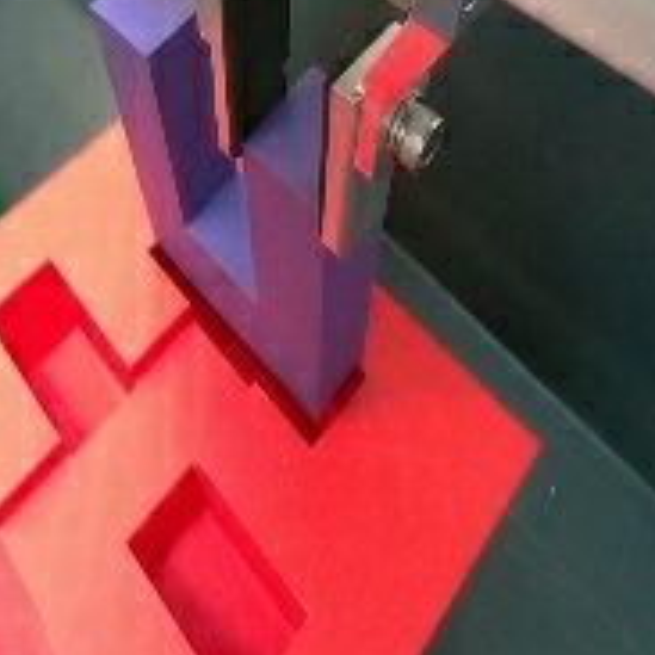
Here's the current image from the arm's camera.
Operator: For my depth test, please say which of the spot at pixel (48,502) and the spot at pixel (599,588) is the farther object. Tell me briefly.
Robot: The spot at pixel (599,588) lies farther out.
Operator: For my depth test, please say which of the spot at pixel (452,137) and the spot at pixel (524,19) is the farther object. Tell me briefly.
Robot: The spot at pixel (452,137) lies farther out.
Operator: Estimate the camera's range to the spot at pixel (585,123). Tell me briefly.
Robot: Depth: 24.0 centimetres.
Operator: What's the depth to the spot at pixel (638,291)? Tell me briefly.
Robot: Its depth is about 25.5 centimetres.
Operator: How far does the camera sit from the spot at pixel (155,356)? Tell me briefly.
Robot: Roughly 23.7 centimetres.
